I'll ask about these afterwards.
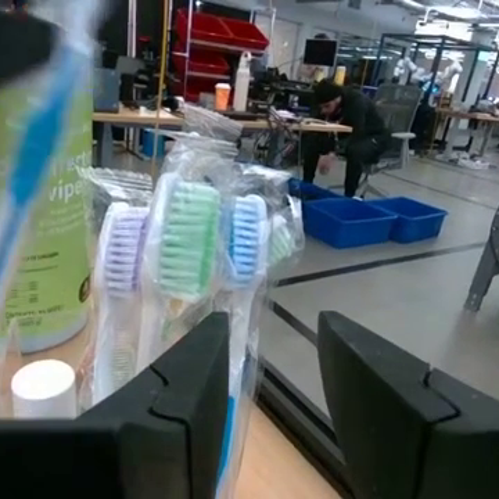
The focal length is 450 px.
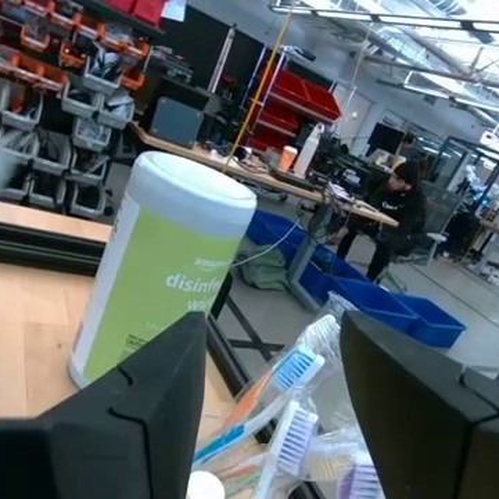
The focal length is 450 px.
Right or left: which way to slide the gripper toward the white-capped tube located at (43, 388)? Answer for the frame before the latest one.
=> left
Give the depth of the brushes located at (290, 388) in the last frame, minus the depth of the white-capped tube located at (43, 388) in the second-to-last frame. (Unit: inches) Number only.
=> 2.8
